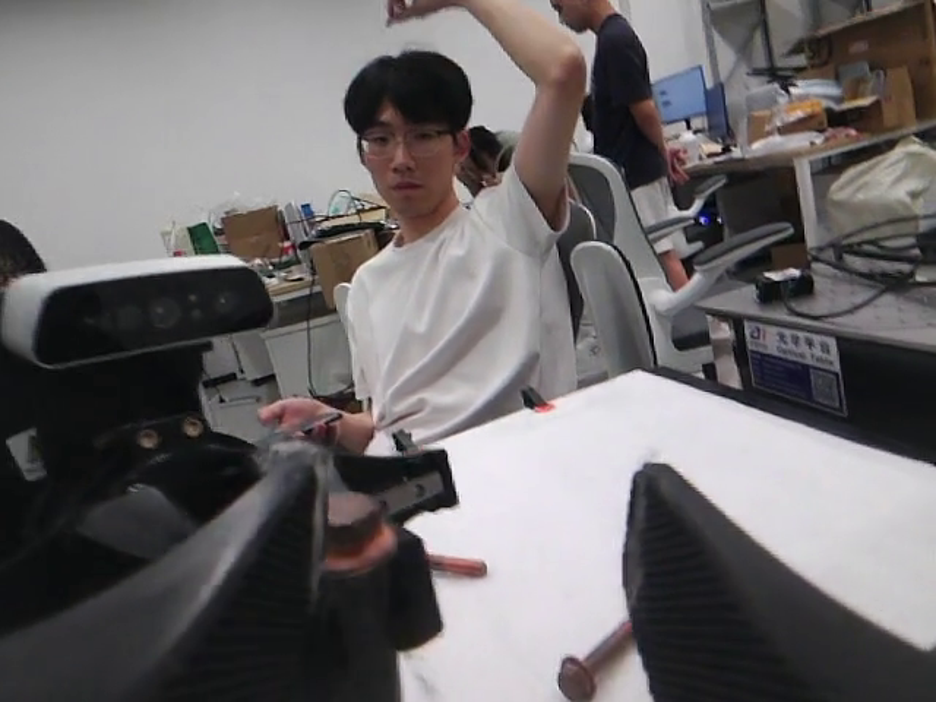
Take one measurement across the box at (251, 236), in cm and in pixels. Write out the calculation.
Actual size ≈ 26.6 cm
Endpoints: (227, 241), (283, 230)
Size in pixels = sqrt((283 - 227)^2 + (241 - 230)^2) = 57 px
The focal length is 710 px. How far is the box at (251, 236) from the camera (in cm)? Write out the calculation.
Depth = focal length * actual size / size in pixels = 710 * 26.6 / 57 = 331.3 cm
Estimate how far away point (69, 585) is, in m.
0.170
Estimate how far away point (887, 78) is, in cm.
293.4
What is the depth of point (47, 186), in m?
3.311
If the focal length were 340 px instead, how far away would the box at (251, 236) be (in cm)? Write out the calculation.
Depth = focal length * actual size / size in pixels = 340 * 26.6 / 57 = 158.7 cm
